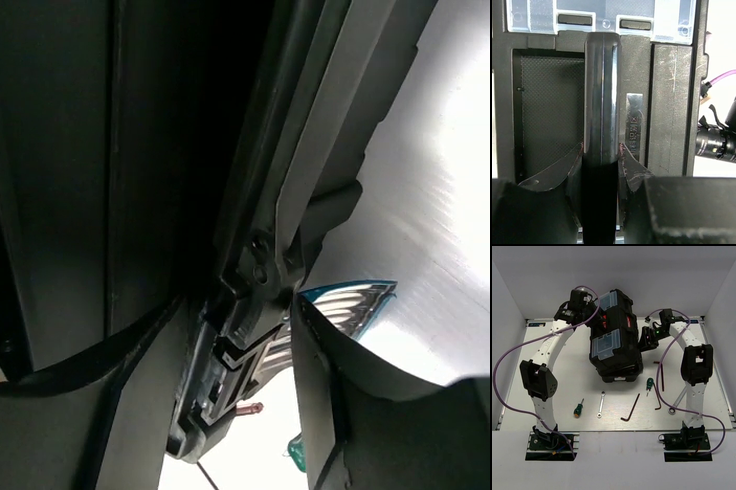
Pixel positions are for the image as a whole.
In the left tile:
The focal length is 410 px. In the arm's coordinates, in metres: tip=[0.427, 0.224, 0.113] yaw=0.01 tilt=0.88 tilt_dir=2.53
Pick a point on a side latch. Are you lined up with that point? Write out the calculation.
Side latch: at (245, 351)
Going straight down, the gripper lands at: (238, 303)
Offset right in the picture ~ 0.010 m
Offset up in the picture ~ -0.013 m
Picture right, in the arm's axes = (cos(yaw), sin(yaw)) = (cos(0.01), sin(0.01)) = (1.000, 0.010)
Picture up, in the arm's axes = (-sin(yaw), cos(yaw)) = (-0.010, 1.000)
Move = offset right * picture right + offset up * picture up = 0.010 * (1.000, 0.010) + (-0.013) * (-0.010, 1.000) = (0.010, -0.013) m
Target = tip + move = (0.427, 0.224) + (0.010, -0.013) = (0.437, 0.211) m
Length of the move = sqrt(0.010**2 + (-0.013)**2) = 0.016 m
Lined up (within 0.02 m)? 0.016 < 0.02, so yes
